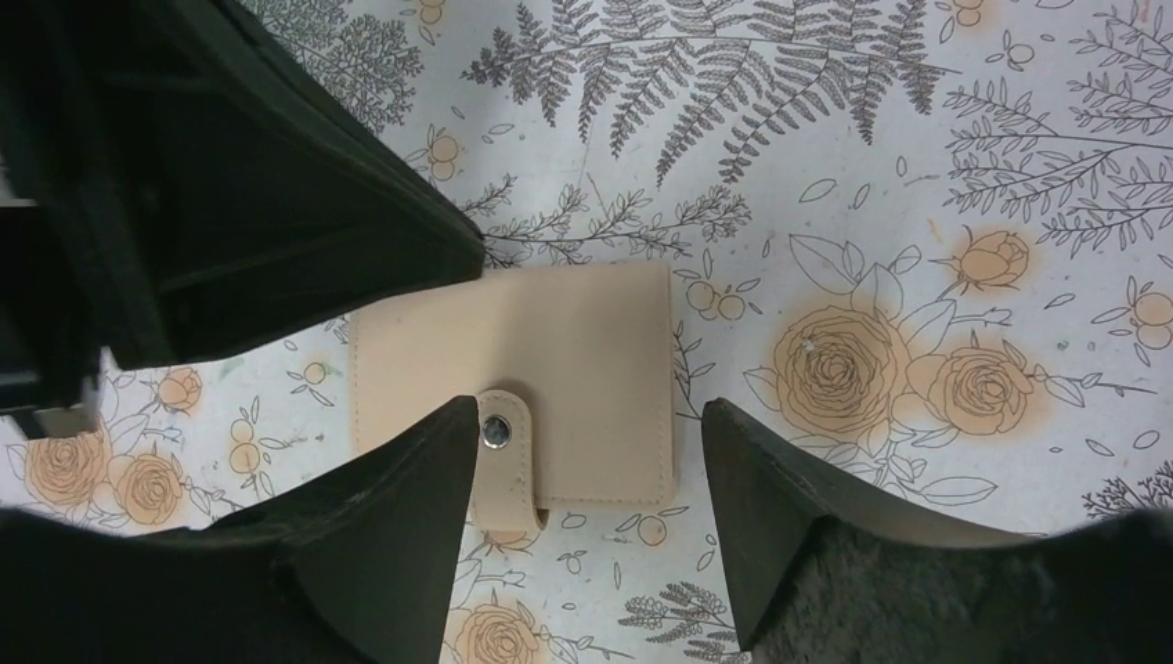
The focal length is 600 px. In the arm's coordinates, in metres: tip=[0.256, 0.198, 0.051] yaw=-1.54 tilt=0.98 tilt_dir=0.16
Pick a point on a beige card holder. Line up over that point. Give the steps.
Beige card holder: at (544, 339)
Spot straight below the gripper: (613, 409)
Error right in the image ≈ -0.021 m
Error up in the image ≈ 0.022 m
Image right, in the arm's axes = (cos(yaw), sin(yaw)) = (cos(-1.54), sin(-1.54)) = (0.031, -1.000)
Image up, in the arm's axes = (-sin(yaw), cos(yaw)) = (1.000, 0.031)
Move = error right * image right + error up * image up = -0.021 * (0.031, -1.000) + 0.022 * (1.000, 0.031) = (0.021, 0.022) m
Target = tip + move = (0.256, 0.198) + (0.021, 0.022) = (0.277, 0.220) m
Length of the move = sqrt(0.021^2 + 0.022^2) = 0.030 m
Lined up before moving (within 0.02 m)? 0.030 >= 0.02, so no
